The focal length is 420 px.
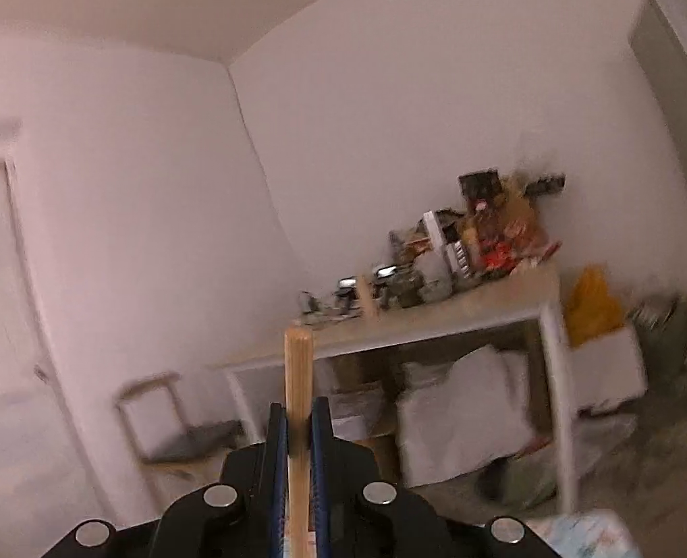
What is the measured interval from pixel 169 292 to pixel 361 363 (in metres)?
1.036

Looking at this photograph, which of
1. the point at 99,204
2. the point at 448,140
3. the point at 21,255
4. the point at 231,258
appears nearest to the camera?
the point at 21,255

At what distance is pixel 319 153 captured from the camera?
8.496ft

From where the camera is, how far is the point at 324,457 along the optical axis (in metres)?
0.093

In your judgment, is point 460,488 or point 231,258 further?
point 231,258

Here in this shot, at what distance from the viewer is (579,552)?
352 mm

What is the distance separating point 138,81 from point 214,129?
2.073ft

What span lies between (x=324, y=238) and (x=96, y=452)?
5.985 feet

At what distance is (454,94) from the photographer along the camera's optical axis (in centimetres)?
210.5

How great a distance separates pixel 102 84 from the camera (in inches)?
74.48

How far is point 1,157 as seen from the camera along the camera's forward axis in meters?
1.457

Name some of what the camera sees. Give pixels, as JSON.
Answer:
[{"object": "single wooden chopstick", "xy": [297, 461]}]

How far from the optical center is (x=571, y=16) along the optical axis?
5.538ft

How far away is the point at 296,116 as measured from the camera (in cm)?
263.3

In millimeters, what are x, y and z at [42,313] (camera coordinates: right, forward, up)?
(-1272, 1425, -123)

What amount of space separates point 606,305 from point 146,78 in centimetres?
282.2

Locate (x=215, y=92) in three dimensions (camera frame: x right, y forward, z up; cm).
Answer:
(-87.7, 267.7, 135.8)

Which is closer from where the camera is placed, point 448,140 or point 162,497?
point 162,497
